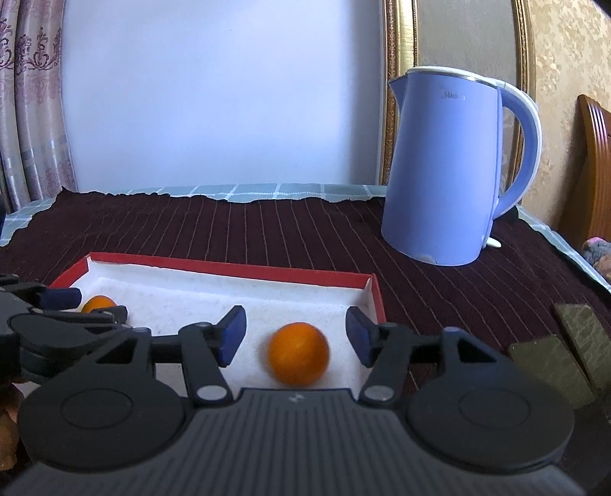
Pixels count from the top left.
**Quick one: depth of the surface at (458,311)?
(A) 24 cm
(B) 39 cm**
A

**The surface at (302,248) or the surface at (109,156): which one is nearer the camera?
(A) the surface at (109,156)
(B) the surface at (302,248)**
B

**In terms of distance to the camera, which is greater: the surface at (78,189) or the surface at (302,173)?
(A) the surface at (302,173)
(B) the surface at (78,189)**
B

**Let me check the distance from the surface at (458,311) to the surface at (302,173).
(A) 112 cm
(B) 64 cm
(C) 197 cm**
B

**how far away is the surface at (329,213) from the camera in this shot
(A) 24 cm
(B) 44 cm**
B

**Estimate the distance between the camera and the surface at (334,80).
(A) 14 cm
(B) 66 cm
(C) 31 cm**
B

